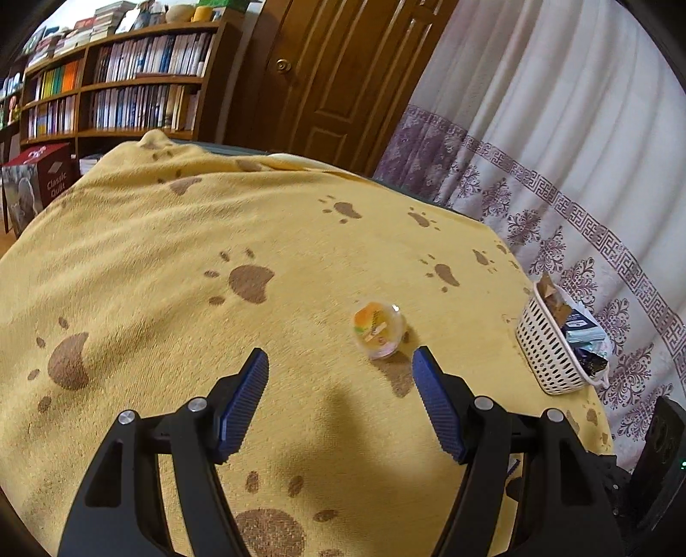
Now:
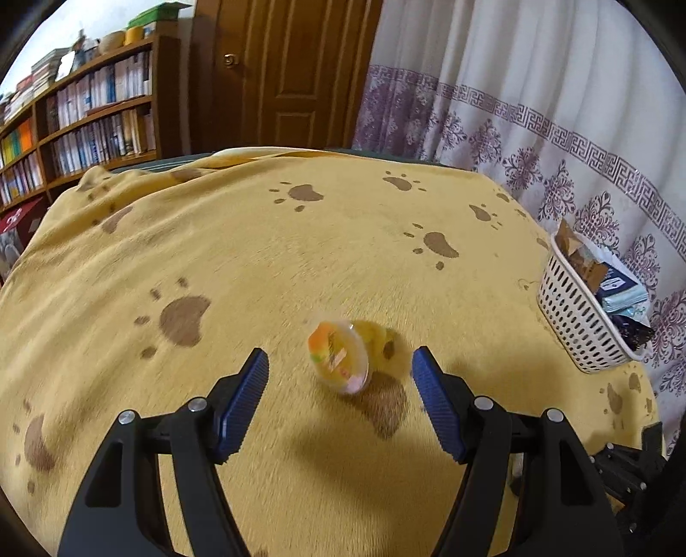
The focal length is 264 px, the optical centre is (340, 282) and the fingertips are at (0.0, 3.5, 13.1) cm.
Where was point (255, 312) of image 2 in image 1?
[309, 290]
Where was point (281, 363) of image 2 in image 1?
[328, 330]
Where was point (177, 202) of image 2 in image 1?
[240, 187]
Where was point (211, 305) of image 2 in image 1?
[274, 276]
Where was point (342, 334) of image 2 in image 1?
[385, 312]
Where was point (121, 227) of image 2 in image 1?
[190, 193]
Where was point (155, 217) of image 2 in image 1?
[222, 194]
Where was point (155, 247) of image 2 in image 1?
[223, 218]
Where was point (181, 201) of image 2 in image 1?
[244, 187]
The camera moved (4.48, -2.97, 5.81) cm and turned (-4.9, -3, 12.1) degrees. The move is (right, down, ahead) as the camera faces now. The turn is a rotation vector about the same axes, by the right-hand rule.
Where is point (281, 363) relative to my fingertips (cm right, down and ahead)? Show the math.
Same point in image 1: (328, 330)
Lens distortion: small
Without the rotation = (328, 330) rotated by (4.9, 3, -12.1) degrees = (350, 307)
Disparity in x = 350 - 281 = 69 px
Pixels from centre = 350 - 340 = 10 px
Depth = (focal length * move right - pixels from centre * move ahead) / disparity = (264 * 4.48 - 10 * 5.81) / 69 = (1182.72 - 58.1) / 69 = 1124.62 / 69 = 16.3 cm
Right of the camera: about -3.8 cm
Down from the camera: about 5.2 cm
Offset = (right, down, depth) - fingertips = (-3.8, 5.2, 16.3) - (0.0, 3.5, 13.1) = (-3.8, 1.7, 3.2) cm
Between the fingers? no
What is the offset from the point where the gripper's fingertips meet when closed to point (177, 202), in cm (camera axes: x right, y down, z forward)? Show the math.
Same point in image 1: (240, 187)
Lens distortion: too large to triangulate
Depth by eye: about 23.6 cm
Right of the camera: about -17.6 cm
Down from the camera: about -8.6 cm
Offset = (right, down, depth) - fingertips = (-17.6, -8.6, 23.6) - (0.0, 3.5, 13.1) = (-17.6, -12.1, 10.5) cm
Between the fingers? no
